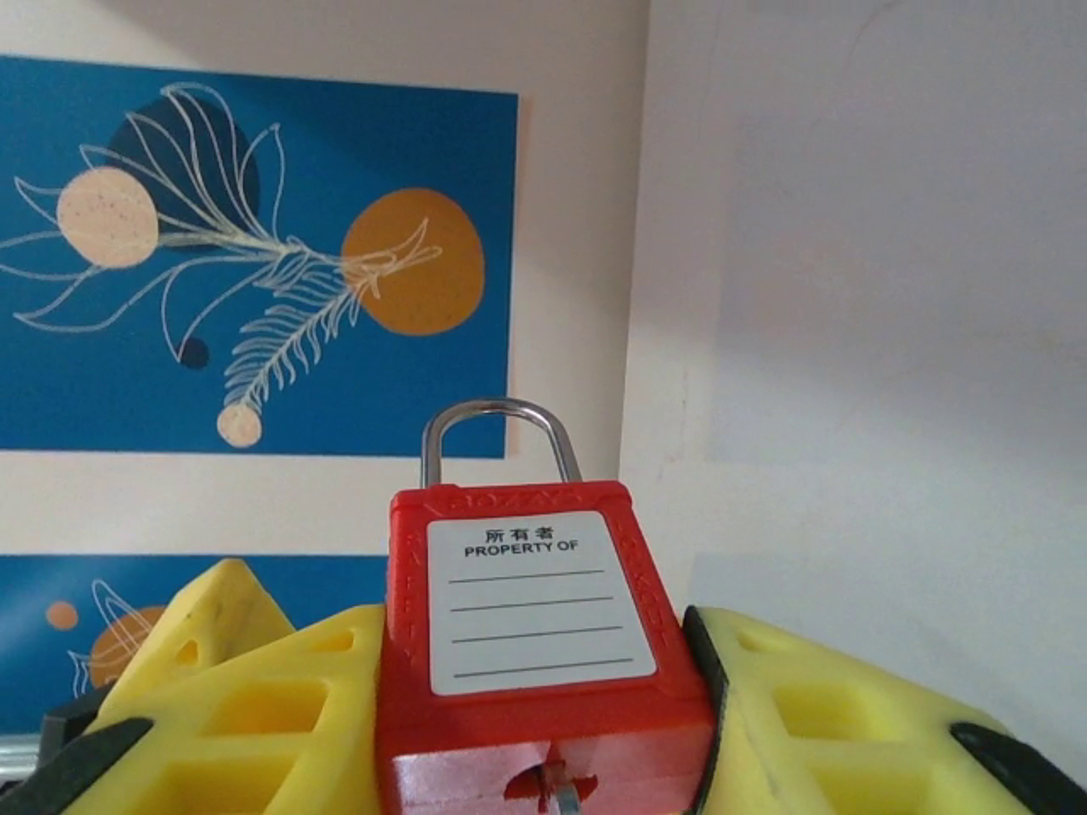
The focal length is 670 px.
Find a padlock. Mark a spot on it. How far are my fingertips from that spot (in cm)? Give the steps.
Where the fingertips would meet: at (549, 645), depth: about 9.4 cm
Padlock: at (540, 686), depth: about 7.5 cm
Forward = object depth - fingertip depth = 7.5 - 9.4 = -1.9 cm
Right of the fingertips: about -0.1 cm
Down from the fingertips: about -0.2 cm
Straight-line distance = sqrt(forward^2 + right^2 + down^2) = sqrt((-1.9)^2 + (-0.1)^2 + (-0.2)^2) = 1.9 cm
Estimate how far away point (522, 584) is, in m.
0.09
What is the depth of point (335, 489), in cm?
77.8
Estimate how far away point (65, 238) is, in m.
0.70
